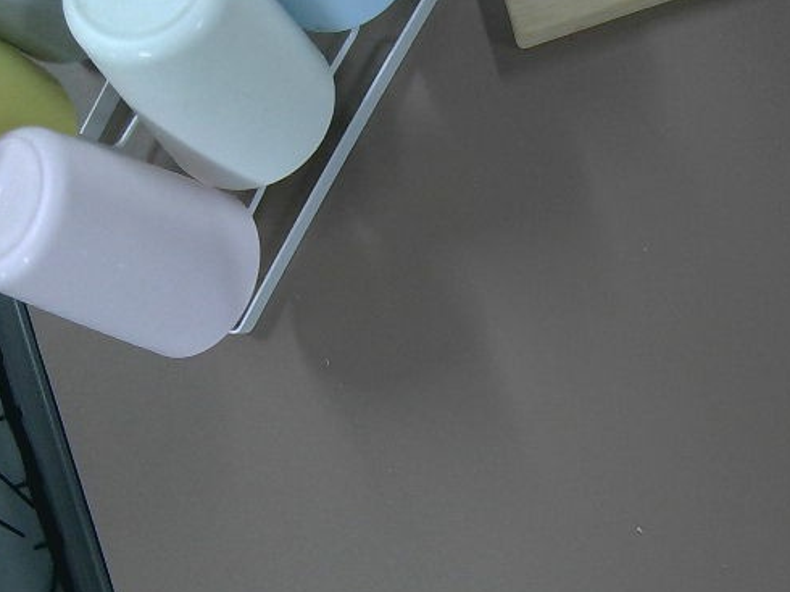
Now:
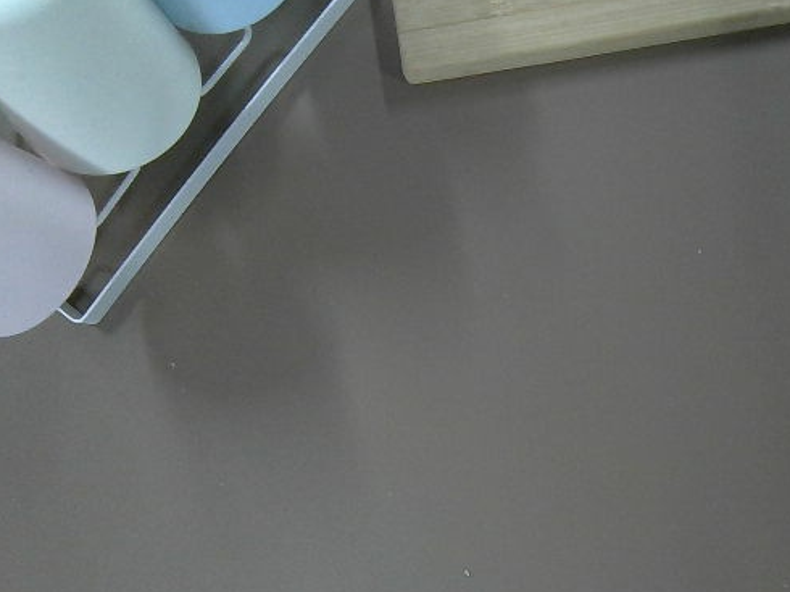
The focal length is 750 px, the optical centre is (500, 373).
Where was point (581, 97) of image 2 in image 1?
[700, 33]
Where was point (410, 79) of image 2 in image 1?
[522, 44]
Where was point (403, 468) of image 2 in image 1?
[563, 435]
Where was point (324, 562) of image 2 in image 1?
[497, 534]
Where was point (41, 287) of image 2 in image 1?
[220, 306]
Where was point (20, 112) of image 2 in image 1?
[181, 138]
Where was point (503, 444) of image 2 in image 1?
[660, 400]
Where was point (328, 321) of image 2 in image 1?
[470, 300]
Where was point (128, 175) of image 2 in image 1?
[260, 184]
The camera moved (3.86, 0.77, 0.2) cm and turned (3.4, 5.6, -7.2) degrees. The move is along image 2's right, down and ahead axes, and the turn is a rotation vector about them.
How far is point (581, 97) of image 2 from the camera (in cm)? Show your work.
Match in image 1: (700, 33)
Lens distortion: small
With the camera's turn undone = (700, 33) rotated by (-3.4, -5.6, 7.2) degrees = (656, 114)
Parallax in x = 656 - 581 = 75 px
Pixels from centre = 656 - 500 = 156 px
Depth = (focal length · move right - pixels from centre · move ahead) / parallax = (750 · 3.86 - 156 · 0.2) / 75 = (2895 - 31.2) / 75 = 2863.8 / 75 = 38.2 cm
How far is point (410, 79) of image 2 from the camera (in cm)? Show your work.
Match in image 1: (522, 44)
Lens distortion: small
With the camera's turn undone = (522, 44) rotated by (-3.4, -5.6, 7.2) degrees = (487, 97)
Parallax in x = 487 - 410 = 77 px
Pixels from centre = 487 - 500 = -13 px
Depth = (focal length · move right - pixels from centre · move ahead) / parallax = (750 · 3.86 - (-13) · 0.2) / 77 = (2895 - (-2.6)) / 77 = 2897.6 / 77 = 37.6 cm
